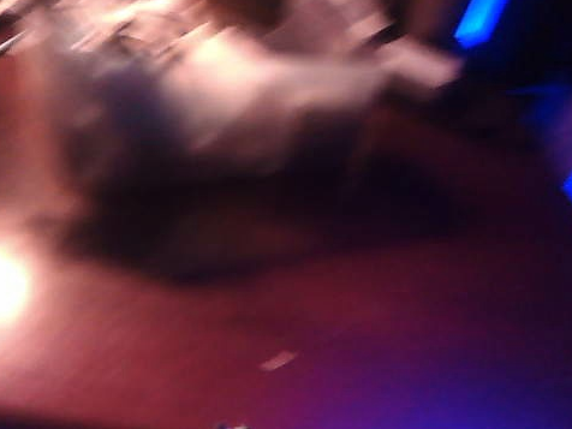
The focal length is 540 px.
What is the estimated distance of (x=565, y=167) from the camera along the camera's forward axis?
620 millimetres

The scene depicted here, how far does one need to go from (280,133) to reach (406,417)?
19.3 centimetres

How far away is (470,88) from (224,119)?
0.395 metres

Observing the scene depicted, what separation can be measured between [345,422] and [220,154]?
0.181m

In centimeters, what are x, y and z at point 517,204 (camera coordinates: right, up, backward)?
(18.7, 0.8, -44.2)

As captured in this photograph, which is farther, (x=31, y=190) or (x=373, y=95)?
(x=373, y=95)

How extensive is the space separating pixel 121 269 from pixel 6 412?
8.8 cm

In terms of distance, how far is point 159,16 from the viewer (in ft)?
1.252

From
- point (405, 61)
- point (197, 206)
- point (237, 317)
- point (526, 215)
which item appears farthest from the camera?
point (405, 61)

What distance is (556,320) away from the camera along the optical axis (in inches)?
13.24

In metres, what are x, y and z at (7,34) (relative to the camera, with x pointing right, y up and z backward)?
(-0.225, 0.146, -0.445)

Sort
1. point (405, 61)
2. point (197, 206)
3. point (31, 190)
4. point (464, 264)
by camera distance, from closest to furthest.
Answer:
point (31, 190), point (197, 206), point (464, 264), point (405, 61)

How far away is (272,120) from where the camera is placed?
0.350 m

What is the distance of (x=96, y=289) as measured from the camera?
0.263 meters

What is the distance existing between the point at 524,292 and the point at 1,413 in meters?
0.298

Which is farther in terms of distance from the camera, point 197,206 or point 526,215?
point 526,215

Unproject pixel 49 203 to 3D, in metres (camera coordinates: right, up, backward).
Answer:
(-0.130, 0.006, -0.301)

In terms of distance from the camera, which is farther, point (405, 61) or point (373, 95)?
point (405, 61)

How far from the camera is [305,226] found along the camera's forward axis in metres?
0.345

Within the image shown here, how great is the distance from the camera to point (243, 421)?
0.745 ft

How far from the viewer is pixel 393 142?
1.548 feet

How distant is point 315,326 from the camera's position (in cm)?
28.0

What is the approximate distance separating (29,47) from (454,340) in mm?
314
